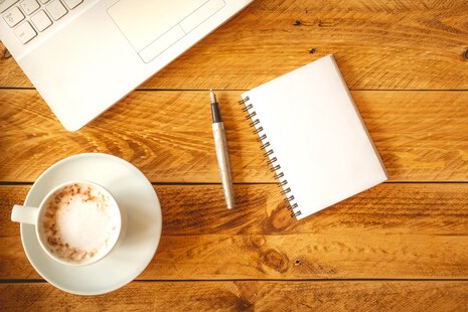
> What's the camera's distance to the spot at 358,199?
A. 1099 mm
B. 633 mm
B.
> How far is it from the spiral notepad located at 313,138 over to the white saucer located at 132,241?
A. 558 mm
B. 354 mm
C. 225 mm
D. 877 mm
C.
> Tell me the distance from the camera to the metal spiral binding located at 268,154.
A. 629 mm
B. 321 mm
A.
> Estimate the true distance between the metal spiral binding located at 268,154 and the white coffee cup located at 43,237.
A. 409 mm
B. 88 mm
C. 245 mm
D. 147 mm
C.
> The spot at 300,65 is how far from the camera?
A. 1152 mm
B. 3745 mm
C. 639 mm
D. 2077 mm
C.
